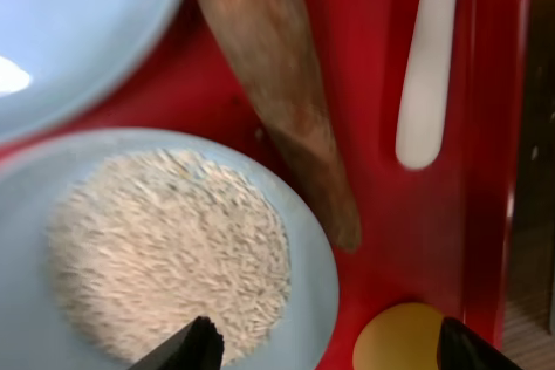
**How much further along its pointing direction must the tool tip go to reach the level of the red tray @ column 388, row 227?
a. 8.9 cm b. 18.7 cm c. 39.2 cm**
a

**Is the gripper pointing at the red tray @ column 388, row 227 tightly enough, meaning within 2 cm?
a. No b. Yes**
a

